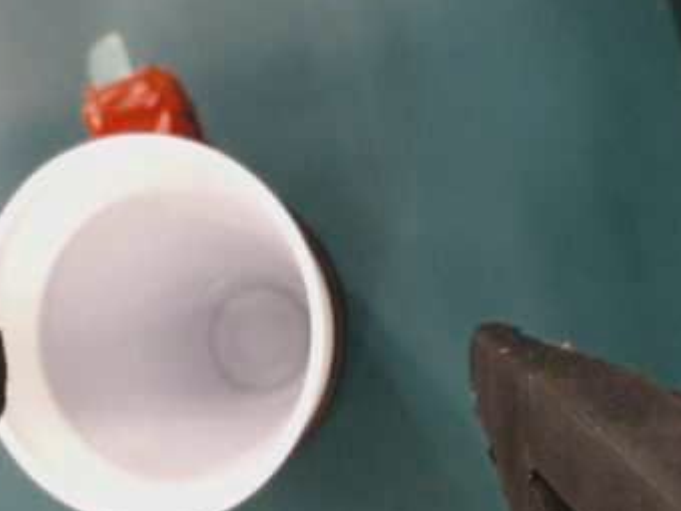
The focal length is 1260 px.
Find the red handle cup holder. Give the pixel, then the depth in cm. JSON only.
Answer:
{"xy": [323, 319], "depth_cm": 25.2}

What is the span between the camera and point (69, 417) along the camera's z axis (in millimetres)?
275

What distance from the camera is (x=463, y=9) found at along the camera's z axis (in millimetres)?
345

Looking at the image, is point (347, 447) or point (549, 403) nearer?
point (549, 403)

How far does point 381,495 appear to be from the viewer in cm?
33.1

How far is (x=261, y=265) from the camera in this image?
1.038ft

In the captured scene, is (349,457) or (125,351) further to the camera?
(349,457)

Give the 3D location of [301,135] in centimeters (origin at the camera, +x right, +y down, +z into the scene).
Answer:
(-1.1, -3.2, 34.3)

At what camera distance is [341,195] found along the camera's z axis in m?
0.341

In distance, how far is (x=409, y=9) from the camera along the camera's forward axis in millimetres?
345

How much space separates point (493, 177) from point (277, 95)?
0.062 m

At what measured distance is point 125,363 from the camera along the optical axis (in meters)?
0.300

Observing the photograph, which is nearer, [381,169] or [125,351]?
[125,351]

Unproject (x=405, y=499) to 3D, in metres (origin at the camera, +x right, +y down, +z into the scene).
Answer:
(0.017, 0.065, 0.331)

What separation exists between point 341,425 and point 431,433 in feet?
0.079

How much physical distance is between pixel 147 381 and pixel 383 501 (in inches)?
2.89

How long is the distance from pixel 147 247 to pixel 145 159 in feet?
0.133

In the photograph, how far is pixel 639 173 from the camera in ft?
1.111
